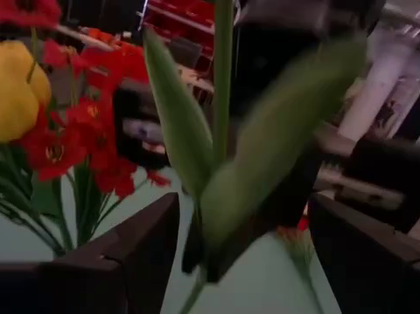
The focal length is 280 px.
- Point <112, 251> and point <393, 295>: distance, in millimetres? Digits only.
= 64
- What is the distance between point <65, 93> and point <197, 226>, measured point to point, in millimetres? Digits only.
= 115
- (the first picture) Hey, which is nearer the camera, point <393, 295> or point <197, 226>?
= point <393, 295>
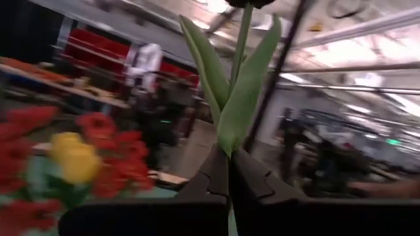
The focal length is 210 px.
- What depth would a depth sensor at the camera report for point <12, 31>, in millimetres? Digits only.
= 3482
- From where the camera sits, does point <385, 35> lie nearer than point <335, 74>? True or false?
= True
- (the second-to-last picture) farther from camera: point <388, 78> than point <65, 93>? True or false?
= True
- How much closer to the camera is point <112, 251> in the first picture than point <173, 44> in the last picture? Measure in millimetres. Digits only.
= 4101
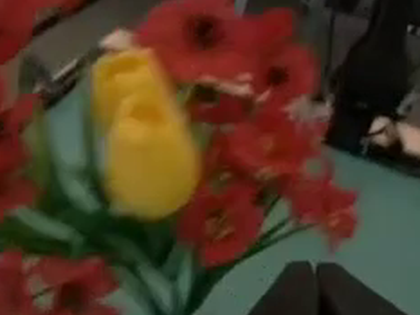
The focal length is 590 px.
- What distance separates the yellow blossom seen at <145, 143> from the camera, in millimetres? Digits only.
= 195
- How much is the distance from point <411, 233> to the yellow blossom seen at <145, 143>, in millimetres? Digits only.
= 570
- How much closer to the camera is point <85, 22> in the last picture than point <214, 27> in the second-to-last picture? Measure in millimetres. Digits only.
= 1063
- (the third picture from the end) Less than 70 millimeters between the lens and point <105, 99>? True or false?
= False
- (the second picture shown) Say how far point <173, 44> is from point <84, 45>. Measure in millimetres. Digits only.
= 1535
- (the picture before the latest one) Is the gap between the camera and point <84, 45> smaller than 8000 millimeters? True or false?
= True
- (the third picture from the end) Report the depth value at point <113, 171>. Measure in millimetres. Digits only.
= 183
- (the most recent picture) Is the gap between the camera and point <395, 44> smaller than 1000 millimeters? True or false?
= True
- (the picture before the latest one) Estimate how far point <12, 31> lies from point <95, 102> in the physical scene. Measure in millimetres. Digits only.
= 2044
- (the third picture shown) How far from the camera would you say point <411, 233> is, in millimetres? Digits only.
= 689
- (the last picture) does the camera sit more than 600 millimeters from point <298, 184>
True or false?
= False
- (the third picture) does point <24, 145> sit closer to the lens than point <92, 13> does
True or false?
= True
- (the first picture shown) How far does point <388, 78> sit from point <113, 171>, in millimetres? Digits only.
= 5615
